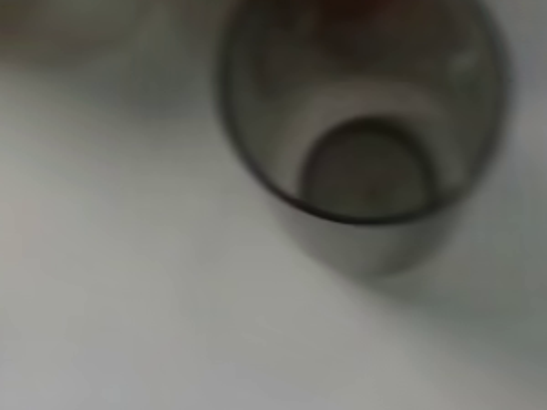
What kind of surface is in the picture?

A plain, pale surface

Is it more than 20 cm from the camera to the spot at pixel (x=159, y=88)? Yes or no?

Yes

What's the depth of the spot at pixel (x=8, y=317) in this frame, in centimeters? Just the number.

35.8

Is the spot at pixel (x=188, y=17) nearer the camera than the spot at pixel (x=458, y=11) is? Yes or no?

No

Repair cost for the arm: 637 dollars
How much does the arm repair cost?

637 dollars

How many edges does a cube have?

A cube has twelve edges.

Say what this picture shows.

A blurry view from above of a clear, greyish drinking glass on a pale surface.

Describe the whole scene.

A see-through cup with a dark round rim is seen from above, towards the upper right of a blurry photo. Part of a pale, brownish shape shows at the top left, and something reddish is at the top behind the cup. The rest is mostly a plain, light surface with soft shadows.

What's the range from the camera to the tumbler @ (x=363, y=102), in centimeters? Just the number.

35.4

